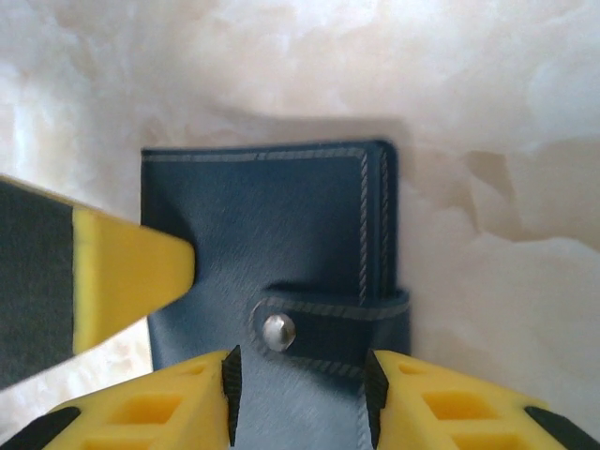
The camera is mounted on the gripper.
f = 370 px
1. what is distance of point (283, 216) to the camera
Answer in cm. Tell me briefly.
The estimated depth of point (283, 216) from the camera is 11 cm.
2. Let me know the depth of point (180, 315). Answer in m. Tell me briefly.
The estimated depth of point (180, 315) from the camera is 0.13 m.
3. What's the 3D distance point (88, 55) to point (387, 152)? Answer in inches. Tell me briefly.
Point (88, 55) and point (387, 152) sit about 6 in from each other.
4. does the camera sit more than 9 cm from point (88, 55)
Yes
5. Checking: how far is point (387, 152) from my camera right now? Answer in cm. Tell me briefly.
From the lens, point (387, 152) is about 10 cm away.
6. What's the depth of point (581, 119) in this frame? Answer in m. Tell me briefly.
In camera coordinates, point (581, 119) has a depth of 0.08 m.
